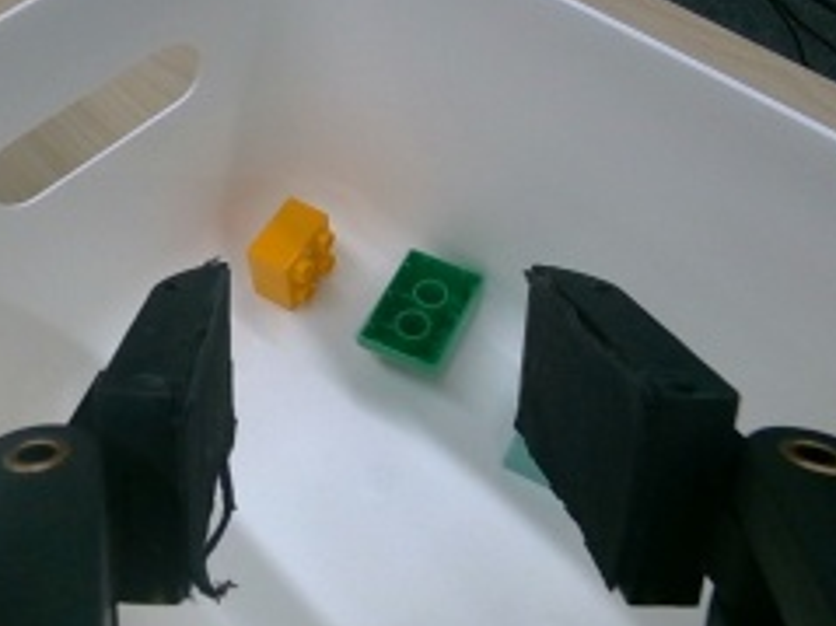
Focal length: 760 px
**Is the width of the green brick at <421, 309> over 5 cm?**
no

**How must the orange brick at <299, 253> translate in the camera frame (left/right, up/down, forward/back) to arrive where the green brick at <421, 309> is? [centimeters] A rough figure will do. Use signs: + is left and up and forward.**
[-5, -2, -1]

